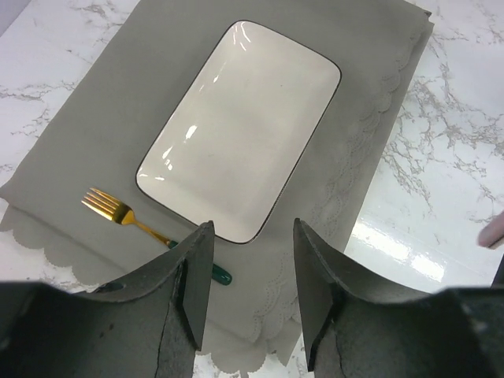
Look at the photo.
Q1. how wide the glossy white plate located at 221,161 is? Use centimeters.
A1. 15.3

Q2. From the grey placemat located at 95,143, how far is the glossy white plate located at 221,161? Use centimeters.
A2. 15.8

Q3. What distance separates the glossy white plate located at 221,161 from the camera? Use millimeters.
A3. 367

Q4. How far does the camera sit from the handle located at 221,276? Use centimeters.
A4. 34.4

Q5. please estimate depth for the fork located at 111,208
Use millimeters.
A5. 360

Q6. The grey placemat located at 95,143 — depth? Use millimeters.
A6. 376

